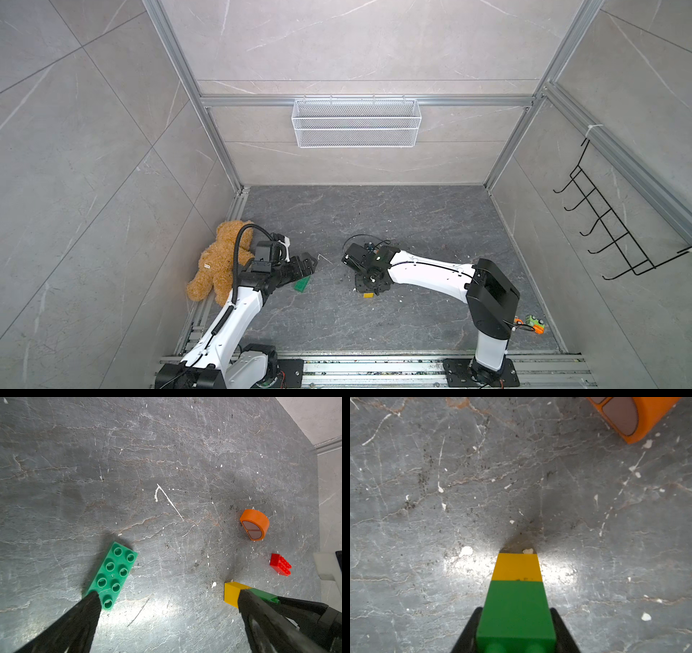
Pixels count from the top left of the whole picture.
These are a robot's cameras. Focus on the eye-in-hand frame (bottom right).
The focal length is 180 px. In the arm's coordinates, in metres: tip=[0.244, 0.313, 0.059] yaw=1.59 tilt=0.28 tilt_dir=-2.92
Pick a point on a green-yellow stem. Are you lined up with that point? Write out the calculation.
Green-yellow stem: pixel (517, 576)
Spot straight below the gripper: (518, 616)
Error right in the image: about -0.001 m
Error up in the image: about 0.012 m
Image right, in the arm's axes = (cos(yaw), sin(yaw)) = (cos(1.59), sin(1.59)) = (-0.019, 1.000)
Image up, in the arm's axes = (-sin(yaw), cos(yaw)) = (-1.000, -0.019)
Move = error right * image right + error up * image up = -0.001 * (-0.019, 1.000) + 0.012 * (-1.000, -0.019) = (-0.012, -0.001) m
Goal = tip + move = (0.244, 0.313) + (-0.012, -0.001) = (0.232, 0.312) m
Distance to move = sqrt((-0.012)^2 + (-0.001)^2) = 0.012 m
Lined up (within 0.02 m)? 0.012 < 0.02, so yes
